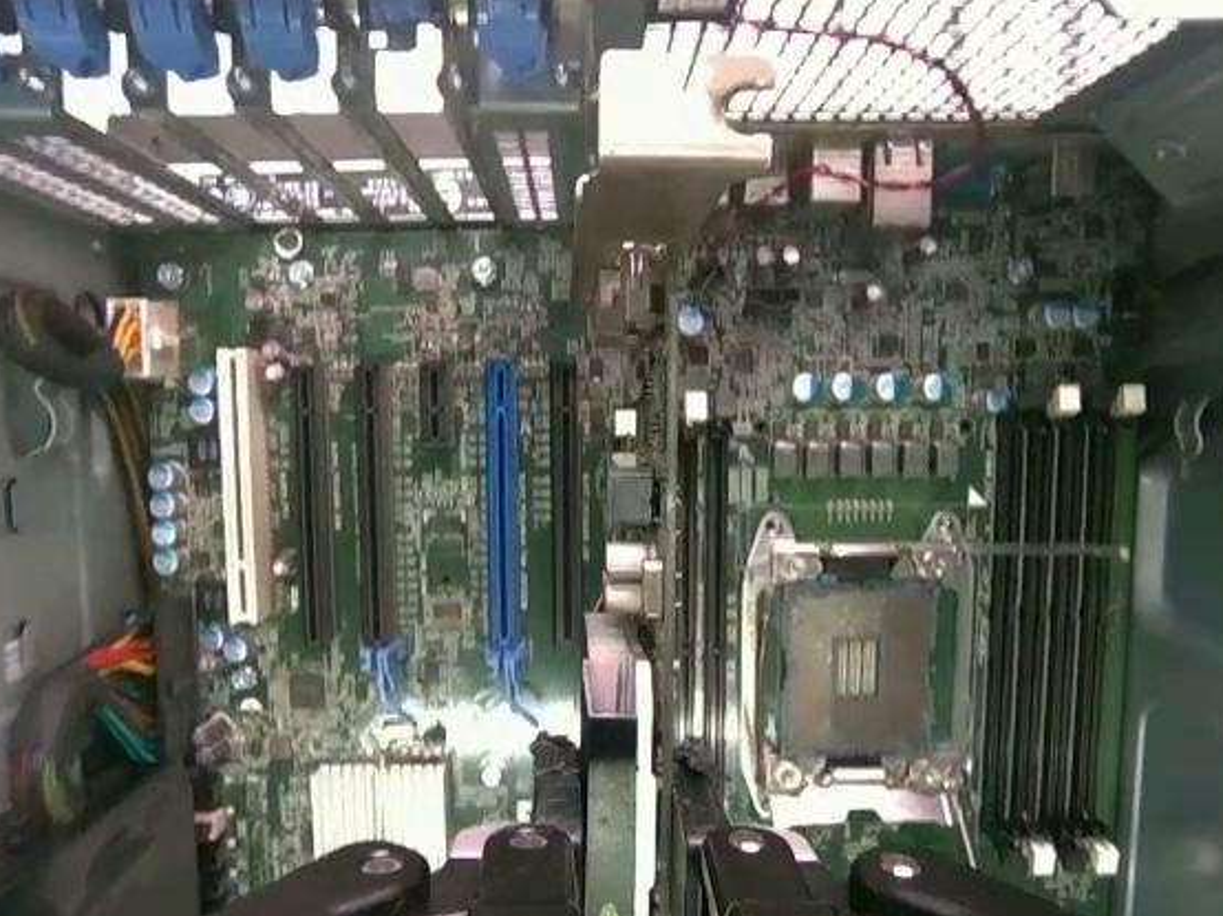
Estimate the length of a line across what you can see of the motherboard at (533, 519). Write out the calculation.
Real span ≈ 31.5 cm
Edge pixels: (153, 511), (1129, 533)
Span in pixels = √((1129 - 153)² + (533 - 511)²) = 976 px
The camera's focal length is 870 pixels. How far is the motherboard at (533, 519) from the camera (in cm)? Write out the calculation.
Distance = focal length · real span / span in pixels = 870 · 31.5 / 976 = 28.1 cm
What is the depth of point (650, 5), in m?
0.14
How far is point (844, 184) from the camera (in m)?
0.24
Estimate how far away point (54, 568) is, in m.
0.24
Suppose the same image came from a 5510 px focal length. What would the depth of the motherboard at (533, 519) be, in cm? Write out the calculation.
Distance = focal length · real span / span in pixels = 5510 · 31.5 / 976 = 177.8 cm
